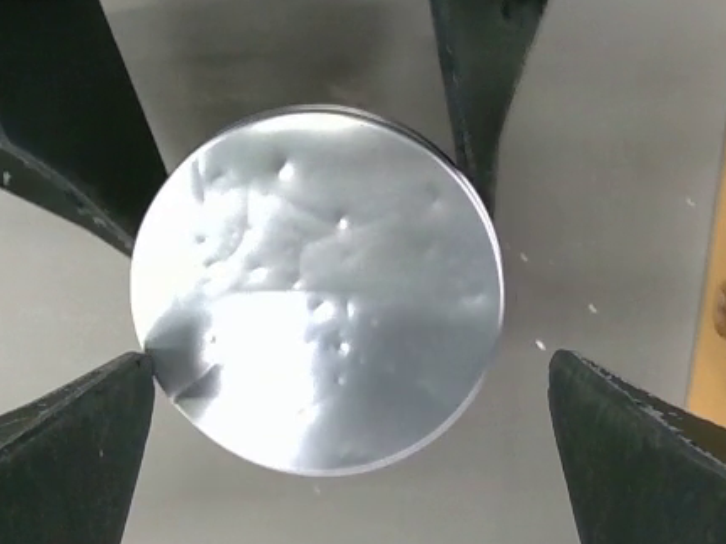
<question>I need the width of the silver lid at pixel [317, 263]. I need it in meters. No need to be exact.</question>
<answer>Approximately 0.08 meters.</answer>
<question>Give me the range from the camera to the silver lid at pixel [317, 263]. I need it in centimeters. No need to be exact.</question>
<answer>Approximately 14 centimeters.</answer>
